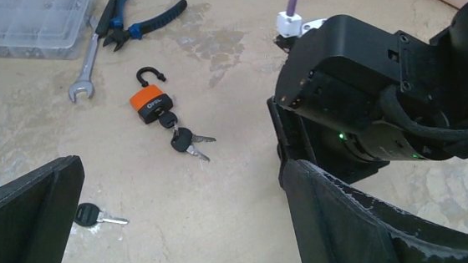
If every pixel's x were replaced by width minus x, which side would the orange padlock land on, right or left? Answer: right
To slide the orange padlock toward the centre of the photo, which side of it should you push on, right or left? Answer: left
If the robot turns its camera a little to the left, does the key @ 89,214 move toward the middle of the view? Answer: yes
